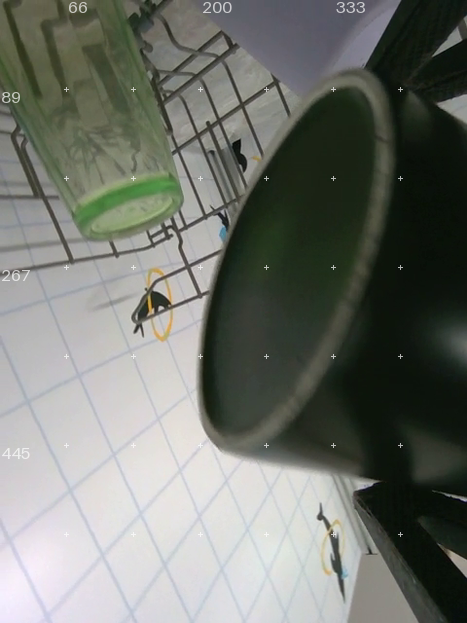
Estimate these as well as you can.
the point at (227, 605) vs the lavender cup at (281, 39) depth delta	30.9 cm
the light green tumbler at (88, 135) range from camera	17.7 cm
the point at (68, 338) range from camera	40.4 cm
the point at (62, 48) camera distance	17.5 cm
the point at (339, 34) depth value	15.9 cm
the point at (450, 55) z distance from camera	7.9 cm
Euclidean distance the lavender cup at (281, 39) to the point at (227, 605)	59.3 cm
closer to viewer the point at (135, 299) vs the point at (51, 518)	the point at (51, 518)
